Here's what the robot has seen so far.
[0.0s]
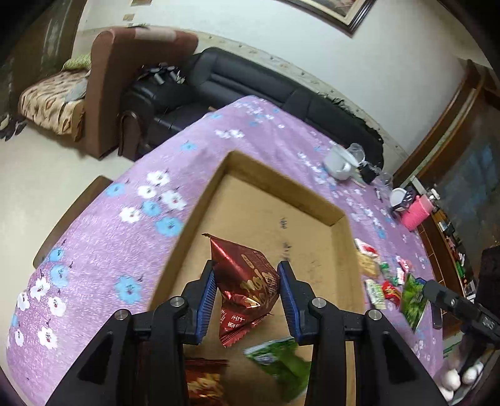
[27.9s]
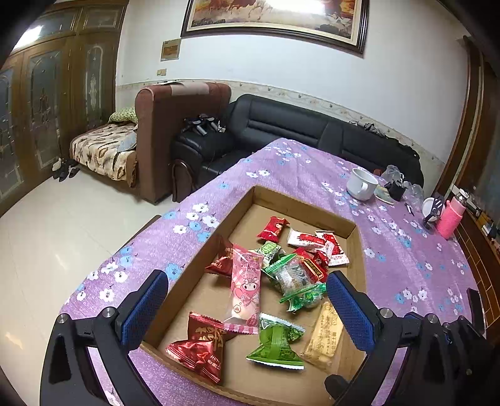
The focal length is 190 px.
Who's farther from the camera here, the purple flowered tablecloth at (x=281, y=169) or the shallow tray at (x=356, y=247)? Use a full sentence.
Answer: Between the purple flowered tablecloth at (x=281, y=169) and the shallow tray at (x=356, y=247), the object deeper in the scene is the purple flowered tablecloth.
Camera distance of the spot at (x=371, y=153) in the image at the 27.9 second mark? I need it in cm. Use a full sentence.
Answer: Relative to the camera, the spot at (x=371, y=153) in the image at the 27.9 second mark sits at a depth of 127.2 cm.
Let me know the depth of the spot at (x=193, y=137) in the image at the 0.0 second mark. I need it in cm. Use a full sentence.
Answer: The camera depth at the spot at (x=193, y=137) in the image at the 0.0 second mark is 28.2 cm.
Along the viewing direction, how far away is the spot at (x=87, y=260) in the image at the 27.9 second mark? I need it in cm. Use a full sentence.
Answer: The estimated depth of the spot at (x=87, y=260) in the image at the 27.9 second mark from the camera is 92.8 cm.
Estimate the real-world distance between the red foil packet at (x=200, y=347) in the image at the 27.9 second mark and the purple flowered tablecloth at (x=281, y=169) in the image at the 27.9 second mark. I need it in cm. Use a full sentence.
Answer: The actual distance between the red foil packet at (x=200, y=347) in the image at the 27.9 second mark and the purple flowered tablecloth at (x=281, y=169) in the image at the 27.9 second mark is close to 45.7 cm.
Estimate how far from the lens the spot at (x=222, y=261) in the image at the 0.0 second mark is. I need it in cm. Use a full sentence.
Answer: The range from the camera to the spot at (x=222, y=261) in the image at the 0.0 second mark is 10.1 cm.
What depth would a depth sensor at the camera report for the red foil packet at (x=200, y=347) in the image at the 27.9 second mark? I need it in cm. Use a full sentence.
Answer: Measured from the camera, the red foil packet at (x=200, y=347) in the image at the 27.9 second mark is 13.0 cm away.
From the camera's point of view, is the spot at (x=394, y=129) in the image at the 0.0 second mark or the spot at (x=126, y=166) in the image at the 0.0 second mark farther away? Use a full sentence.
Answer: Comparing how far the spot at (x=126, y=166) in the image at the 0.0 second mark and the spot at (x=394, y=129) in the image at the 0.0 second mark are from the camera, the farther is the spot at (x=394, y=129) in the image at the 0.0 second mark.
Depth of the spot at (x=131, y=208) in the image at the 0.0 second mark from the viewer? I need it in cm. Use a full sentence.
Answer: The camera depth at the spot at (x=131, y=208) in the image at the 0.0 second mark is 16.3 cm.
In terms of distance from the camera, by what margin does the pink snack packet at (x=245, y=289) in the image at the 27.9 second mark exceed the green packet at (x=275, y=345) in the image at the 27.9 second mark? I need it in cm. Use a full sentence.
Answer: Taking the green packet at (x=275, y=345) in the image at the 27.9 second mark as the reference, the pink snack packet at (x=245, y=289) in the image at the 27.9 second mark is farther away by 4.5 cm.
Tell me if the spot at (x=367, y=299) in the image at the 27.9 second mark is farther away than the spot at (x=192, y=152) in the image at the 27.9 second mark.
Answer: no
